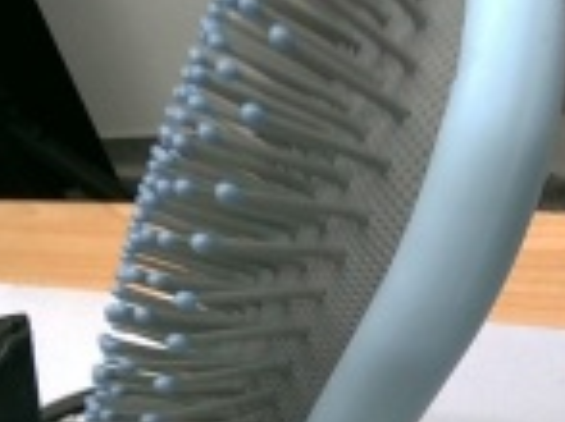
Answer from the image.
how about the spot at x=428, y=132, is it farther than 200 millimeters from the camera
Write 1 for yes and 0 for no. 0
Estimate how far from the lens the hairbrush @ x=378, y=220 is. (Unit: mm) ~89 millimeters
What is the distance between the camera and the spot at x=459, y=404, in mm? ~291 millimeters
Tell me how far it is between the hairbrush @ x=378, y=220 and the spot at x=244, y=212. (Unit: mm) ~16 millimeters
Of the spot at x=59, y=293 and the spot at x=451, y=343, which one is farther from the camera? the spot at x=59, y=293
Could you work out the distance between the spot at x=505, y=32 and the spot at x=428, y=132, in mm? ~13 millimeters
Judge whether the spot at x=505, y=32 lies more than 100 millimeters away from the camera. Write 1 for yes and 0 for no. 0
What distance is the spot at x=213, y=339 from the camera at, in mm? ~100 millimeters
